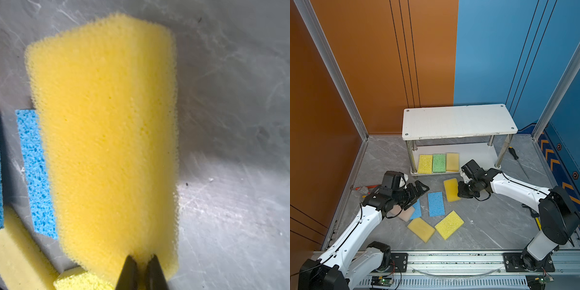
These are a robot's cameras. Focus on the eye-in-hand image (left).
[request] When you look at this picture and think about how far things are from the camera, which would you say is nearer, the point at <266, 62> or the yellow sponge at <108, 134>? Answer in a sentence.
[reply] It's the yellow sponge at <108, 134>.
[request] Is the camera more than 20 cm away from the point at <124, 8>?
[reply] no
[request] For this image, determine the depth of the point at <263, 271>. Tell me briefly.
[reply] About 14.3 cm.
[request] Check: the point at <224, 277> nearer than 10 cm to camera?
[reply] no
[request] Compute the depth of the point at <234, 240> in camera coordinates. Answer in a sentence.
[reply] The depth is 14.7 cm.
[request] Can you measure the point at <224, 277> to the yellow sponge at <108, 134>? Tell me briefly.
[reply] About 14.3 cm.
